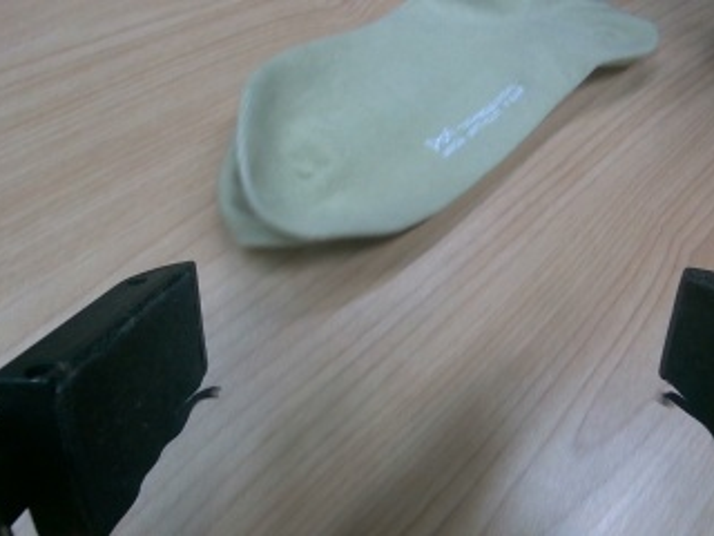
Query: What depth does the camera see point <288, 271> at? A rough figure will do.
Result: 147 millimetres
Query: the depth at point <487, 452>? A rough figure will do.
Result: 125 millimetres
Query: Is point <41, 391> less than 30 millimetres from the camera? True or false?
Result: false
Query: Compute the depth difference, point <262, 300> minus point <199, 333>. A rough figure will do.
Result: 53 millimetres
